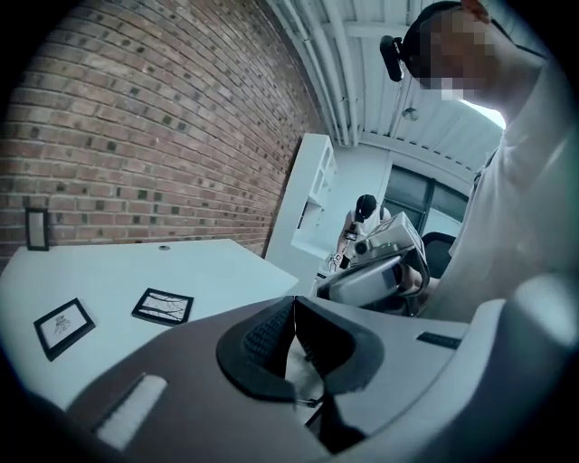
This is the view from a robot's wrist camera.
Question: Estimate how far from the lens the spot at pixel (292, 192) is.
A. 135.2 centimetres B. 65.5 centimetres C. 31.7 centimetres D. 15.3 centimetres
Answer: A

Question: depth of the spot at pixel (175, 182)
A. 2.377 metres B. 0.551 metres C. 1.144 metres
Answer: B

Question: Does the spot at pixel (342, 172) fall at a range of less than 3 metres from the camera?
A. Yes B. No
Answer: A

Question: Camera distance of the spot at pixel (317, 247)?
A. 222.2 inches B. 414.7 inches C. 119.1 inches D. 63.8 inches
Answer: D

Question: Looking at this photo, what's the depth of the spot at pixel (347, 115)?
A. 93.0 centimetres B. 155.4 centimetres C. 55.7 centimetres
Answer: B

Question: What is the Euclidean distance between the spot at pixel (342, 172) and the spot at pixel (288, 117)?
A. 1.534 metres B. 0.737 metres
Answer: A

